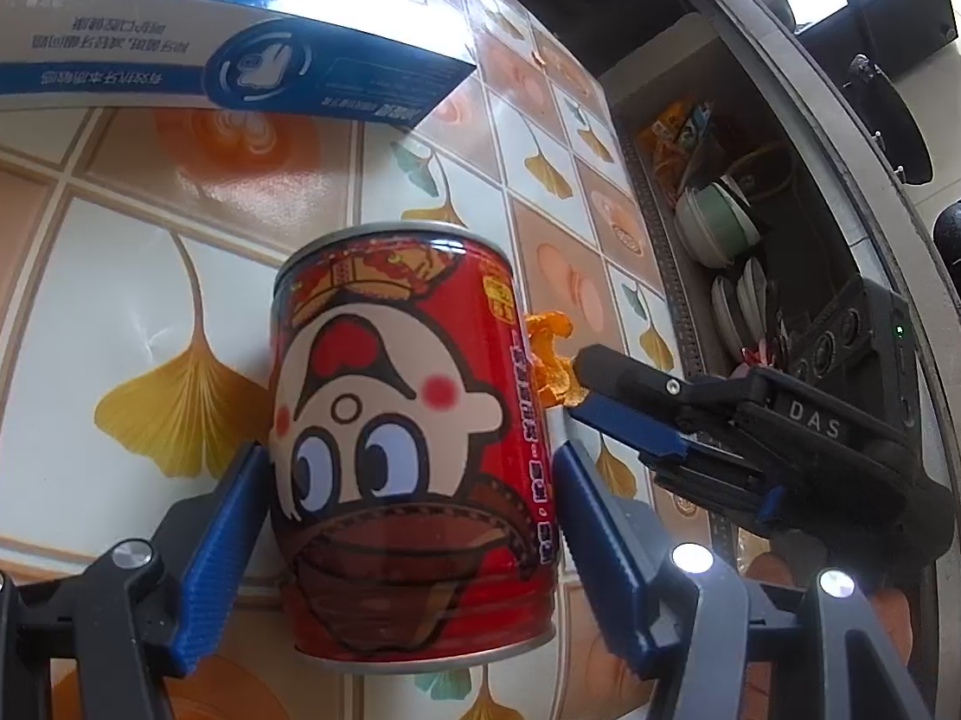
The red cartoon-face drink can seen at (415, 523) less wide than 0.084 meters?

yes

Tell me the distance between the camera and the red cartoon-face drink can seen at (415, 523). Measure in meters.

0.086 meters

